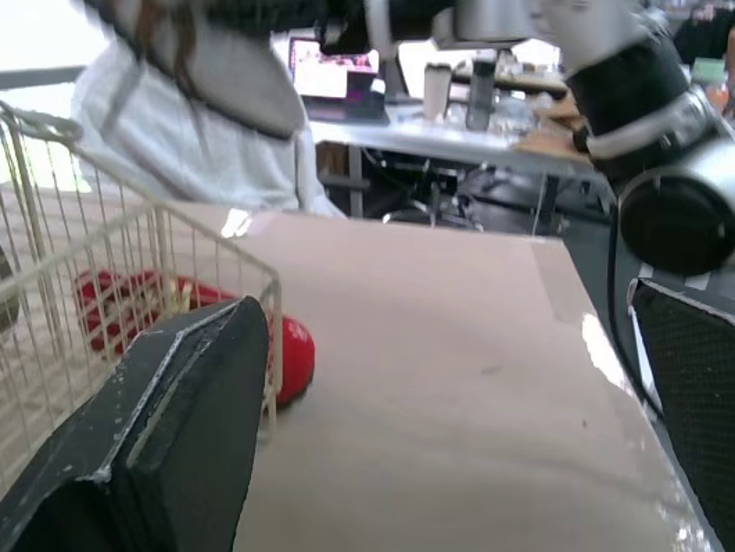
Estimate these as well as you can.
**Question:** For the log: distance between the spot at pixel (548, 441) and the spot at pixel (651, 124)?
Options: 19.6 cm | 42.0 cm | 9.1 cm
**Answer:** 19.6 cm

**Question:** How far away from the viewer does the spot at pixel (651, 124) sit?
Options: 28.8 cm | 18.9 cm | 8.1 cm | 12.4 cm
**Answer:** 28.8 cm

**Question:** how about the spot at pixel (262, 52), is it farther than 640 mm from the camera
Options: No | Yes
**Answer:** No

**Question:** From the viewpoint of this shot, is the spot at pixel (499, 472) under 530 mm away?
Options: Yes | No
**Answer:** Yes

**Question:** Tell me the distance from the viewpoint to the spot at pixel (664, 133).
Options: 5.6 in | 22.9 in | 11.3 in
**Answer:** 11.3 in

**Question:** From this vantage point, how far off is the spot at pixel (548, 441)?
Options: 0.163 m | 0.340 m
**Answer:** 0.340 m

